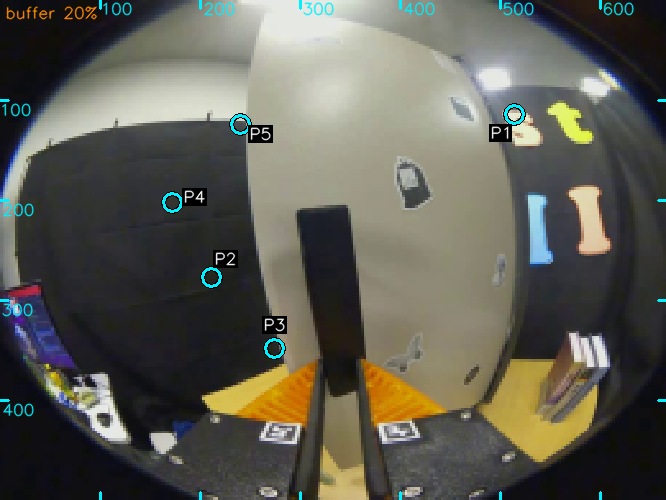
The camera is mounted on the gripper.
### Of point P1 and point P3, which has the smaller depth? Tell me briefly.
Looks like point P1.

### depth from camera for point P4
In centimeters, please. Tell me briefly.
Approximately 87.8 centimeters.

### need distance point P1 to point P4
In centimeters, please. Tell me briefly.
The distance is about 157.8 centimeters.

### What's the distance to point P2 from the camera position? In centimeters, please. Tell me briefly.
Somewhere near 95.4 centimeters.

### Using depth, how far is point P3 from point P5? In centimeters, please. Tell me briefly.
It's about 138.8 centimeters.

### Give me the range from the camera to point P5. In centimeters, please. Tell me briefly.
Its depth is about 107.6 centimeters.

